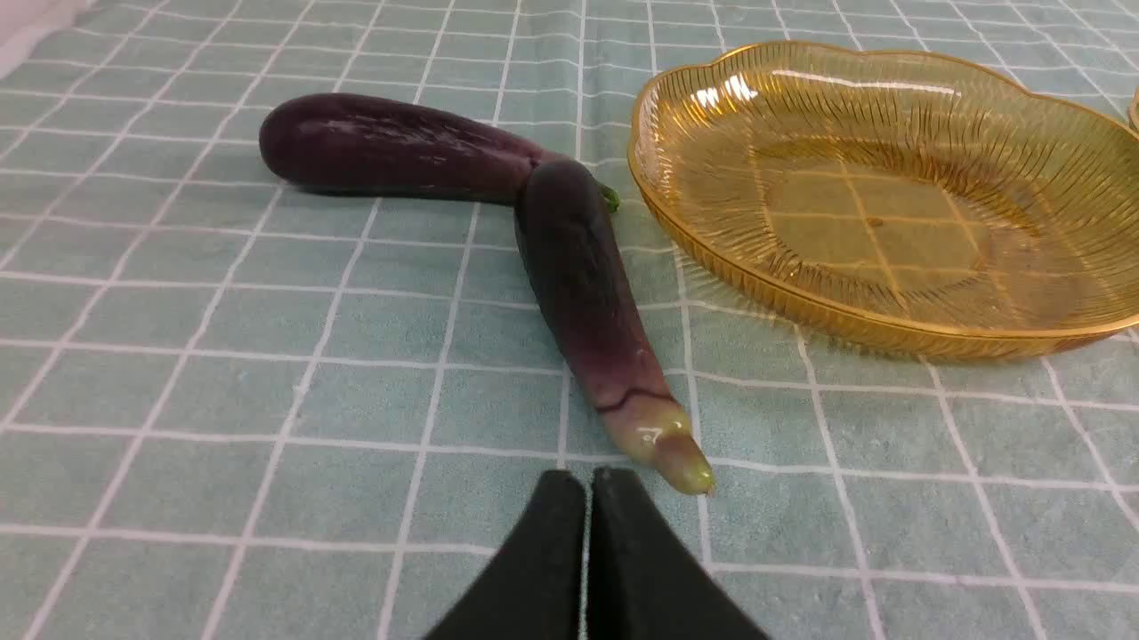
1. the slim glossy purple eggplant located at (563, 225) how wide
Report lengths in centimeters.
Around 3.0cm
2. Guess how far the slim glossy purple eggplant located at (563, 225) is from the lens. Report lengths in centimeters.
Around 30.4cm
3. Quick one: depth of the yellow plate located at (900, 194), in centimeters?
Around 40.7cm
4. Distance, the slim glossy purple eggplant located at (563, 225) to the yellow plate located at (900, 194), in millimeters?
Around 199mm
